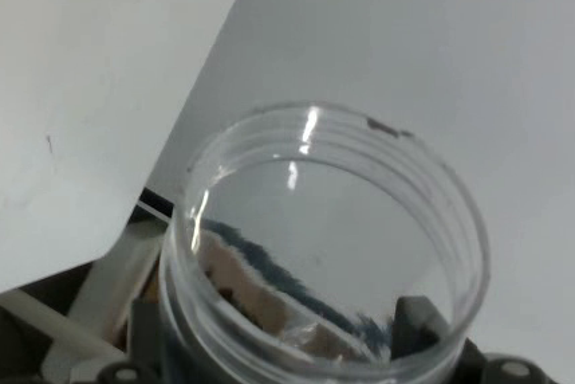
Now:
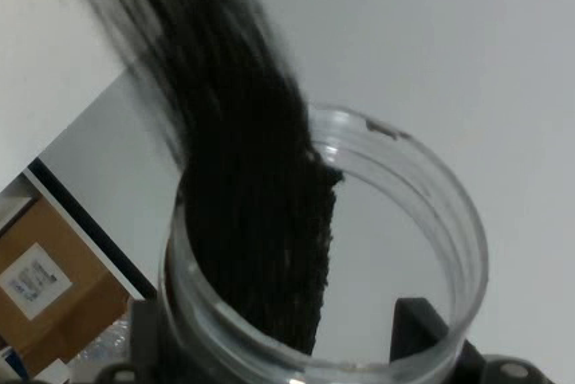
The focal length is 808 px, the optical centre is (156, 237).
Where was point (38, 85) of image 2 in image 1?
[113, 119]
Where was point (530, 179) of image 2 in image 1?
out of view
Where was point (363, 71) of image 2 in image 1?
out of view
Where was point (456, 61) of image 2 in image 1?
out of view
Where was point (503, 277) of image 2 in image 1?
out of view
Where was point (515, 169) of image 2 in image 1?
out of view
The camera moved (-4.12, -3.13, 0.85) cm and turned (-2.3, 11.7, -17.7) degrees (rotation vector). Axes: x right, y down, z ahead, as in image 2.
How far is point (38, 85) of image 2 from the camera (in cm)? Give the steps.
In image 1: (113, 119)
Lens distortion: small
Corrected for the turn = (113, 119) rotated by (2.3, -11.7, 17.7) degrees = (-10, 49)
Parallax in x = -10 - 38 = -48 px
Pixels from centre = -10 - 156 = -166 px
Depth = (focal length × move right - pixels from centre × move ahead) / parallax = (808 × (-4.12) - (-166) × 0.85) / (-48) = (-3328.96 - (-141.1)) / (-48) = -3187.86 / (-48) = 66.4 cm
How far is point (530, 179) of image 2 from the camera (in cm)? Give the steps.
In image 1: out of view, so can't triangulate
Depth ≈ 105.4 cm
